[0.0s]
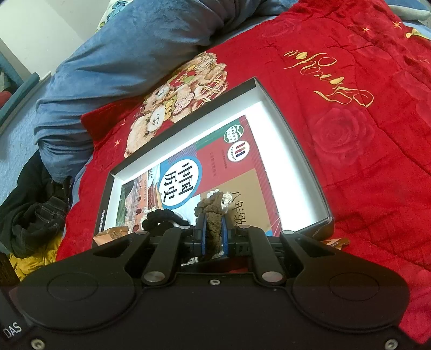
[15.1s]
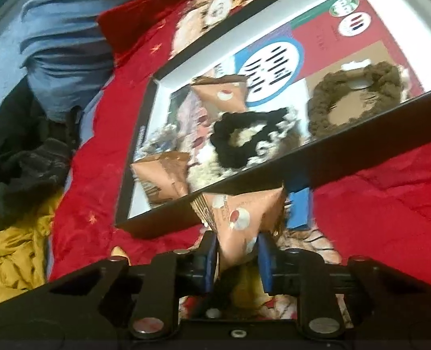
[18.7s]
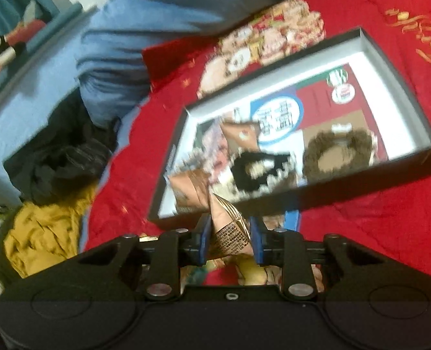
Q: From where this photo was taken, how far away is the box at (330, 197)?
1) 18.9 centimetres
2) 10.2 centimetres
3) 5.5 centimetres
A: 1)
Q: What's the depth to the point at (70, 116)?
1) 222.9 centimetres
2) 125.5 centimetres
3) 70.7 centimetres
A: 3)
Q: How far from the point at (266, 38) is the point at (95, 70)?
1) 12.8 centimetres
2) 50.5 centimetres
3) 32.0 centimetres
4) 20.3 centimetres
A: 2)
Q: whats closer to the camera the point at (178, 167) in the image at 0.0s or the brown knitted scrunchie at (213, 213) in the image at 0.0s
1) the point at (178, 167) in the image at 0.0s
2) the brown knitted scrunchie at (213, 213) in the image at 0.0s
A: 2)
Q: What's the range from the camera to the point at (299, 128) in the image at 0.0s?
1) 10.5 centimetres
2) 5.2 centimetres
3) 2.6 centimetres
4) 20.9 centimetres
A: 4)
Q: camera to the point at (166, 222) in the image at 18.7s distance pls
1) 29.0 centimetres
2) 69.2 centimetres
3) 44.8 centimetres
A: 1)
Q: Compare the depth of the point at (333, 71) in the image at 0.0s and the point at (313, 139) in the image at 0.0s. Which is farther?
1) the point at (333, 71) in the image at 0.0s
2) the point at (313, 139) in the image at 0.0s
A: 1)
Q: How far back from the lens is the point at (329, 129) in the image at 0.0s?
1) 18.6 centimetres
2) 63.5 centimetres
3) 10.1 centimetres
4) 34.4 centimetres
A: 1)
